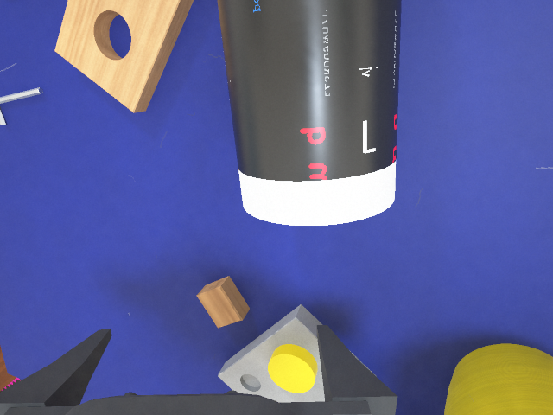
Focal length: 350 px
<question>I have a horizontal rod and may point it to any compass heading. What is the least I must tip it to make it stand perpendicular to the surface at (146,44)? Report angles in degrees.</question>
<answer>90</answer>
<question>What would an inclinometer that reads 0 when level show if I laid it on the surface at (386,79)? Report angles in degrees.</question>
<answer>63</answer>
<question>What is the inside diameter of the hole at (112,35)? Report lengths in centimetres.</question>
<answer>2.1</answer>
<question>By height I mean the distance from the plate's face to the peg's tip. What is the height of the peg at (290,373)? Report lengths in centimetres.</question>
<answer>0.8</answer>
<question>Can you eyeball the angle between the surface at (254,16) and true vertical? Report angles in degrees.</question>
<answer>74</answer>
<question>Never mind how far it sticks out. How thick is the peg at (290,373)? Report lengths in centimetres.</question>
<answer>2.7</answer>
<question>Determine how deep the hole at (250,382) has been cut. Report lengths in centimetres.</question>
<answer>0.3</answer>
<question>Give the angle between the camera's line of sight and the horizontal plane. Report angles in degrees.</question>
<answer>62</answer>
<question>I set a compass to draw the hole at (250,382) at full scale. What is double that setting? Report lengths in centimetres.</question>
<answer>1.4</answer>
